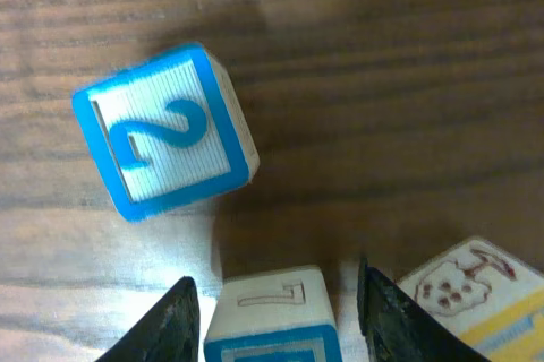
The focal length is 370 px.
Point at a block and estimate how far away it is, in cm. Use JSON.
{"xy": [159, 115], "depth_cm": 7.5}
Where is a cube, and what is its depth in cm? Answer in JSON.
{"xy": [499, 306], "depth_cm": 7.8}
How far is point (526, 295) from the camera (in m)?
0.077
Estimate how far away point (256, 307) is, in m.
0.091
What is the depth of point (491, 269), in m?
0.089
